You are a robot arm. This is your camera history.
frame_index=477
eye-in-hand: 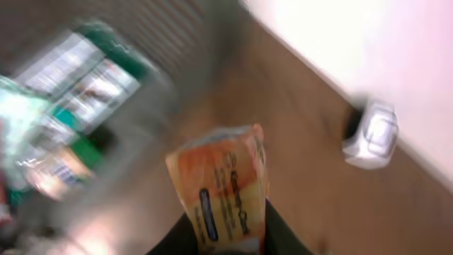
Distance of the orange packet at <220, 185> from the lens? 6.4 centimetres
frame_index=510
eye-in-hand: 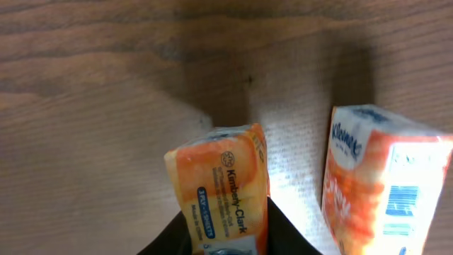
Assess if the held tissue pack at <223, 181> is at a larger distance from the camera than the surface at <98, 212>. no
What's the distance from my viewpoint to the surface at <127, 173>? 15.2 centimetres
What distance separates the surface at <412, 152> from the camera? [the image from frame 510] 8.2 centimetres
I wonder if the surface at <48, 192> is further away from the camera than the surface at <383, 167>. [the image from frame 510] yes
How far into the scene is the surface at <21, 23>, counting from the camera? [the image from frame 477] 36.2 centimetres
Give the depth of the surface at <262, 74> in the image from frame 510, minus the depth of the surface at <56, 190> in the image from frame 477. -18.4 centimetres
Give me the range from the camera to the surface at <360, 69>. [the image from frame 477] 51.9 centimetres
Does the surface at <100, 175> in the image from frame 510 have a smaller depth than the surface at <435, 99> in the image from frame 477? yes
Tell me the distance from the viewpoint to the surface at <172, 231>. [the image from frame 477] 6.5 centimetres
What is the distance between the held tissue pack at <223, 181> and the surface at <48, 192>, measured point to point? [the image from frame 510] 16.2 centimetres
